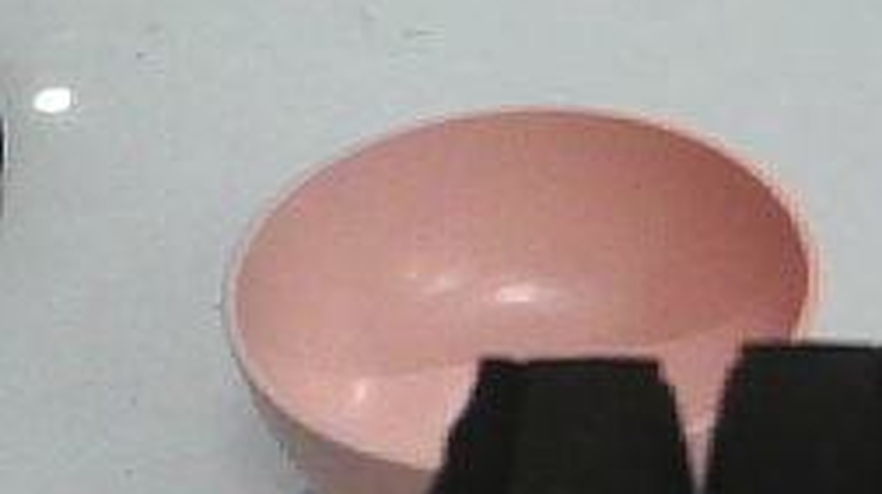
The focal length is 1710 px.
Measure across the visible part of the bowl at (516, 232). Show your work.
True size: about 13.3 cm
Opposite edges: (247, 373), (801, 220)
Apparent size = sqrt((801 - 247)^2 + (373 - 220)^2) = 575 px
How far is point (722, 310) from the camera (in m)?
0.432
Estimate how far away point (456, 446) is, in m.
0.105
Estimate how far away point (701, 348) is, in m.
0.429
